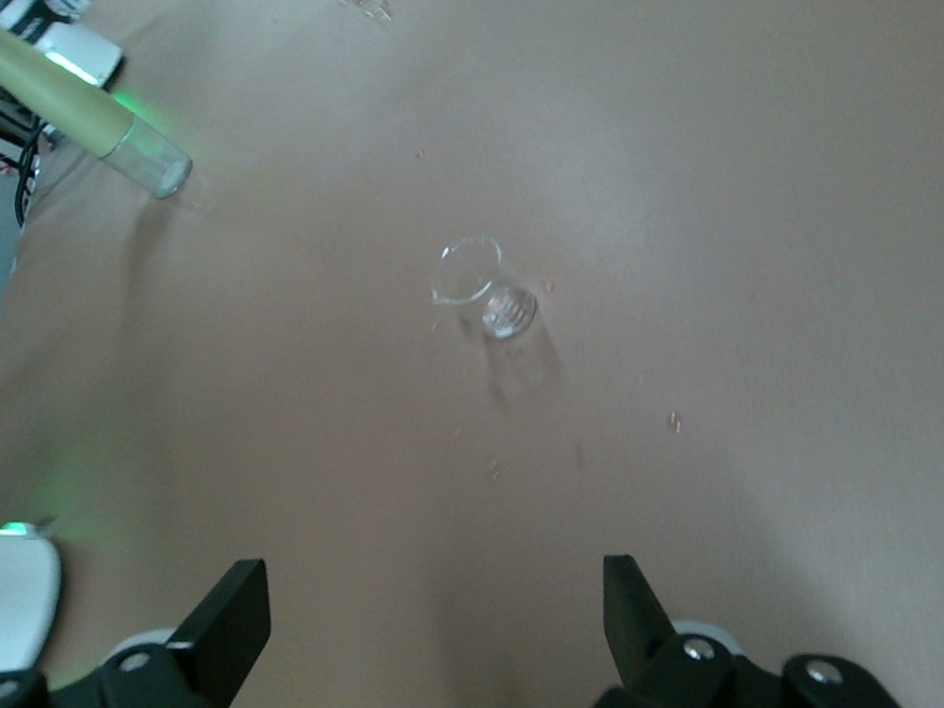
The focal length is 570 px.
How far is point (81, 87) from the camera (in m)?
0.65
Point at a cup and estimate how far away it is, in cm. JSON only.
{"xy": [477, 283], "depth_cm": 42.4}
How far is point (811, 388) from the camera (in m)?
0.29
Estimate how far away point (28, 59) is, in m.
0.61
